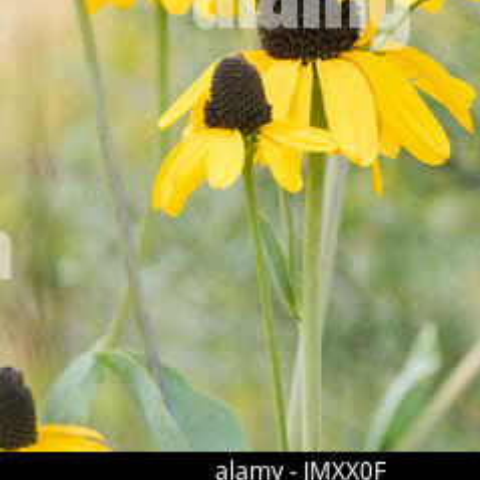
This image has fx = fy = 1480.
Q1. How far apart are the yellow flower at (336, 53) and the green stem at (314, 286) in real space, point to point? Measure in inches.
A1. About 2.4 inches.

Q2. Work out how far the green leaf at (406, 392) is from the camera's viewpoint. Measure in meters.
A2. The green leaf at (406, 392) sits about 0.515 meters away.

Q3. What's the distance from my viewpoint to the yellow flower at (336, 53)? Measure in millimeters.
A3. 397 millimeters, roughly.

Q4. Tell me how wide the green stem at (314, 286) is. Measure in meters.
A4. Just about 0.004 meters.

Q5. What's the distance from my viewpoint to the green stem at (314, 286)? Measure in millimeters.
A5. Maybe 387 millimeters.

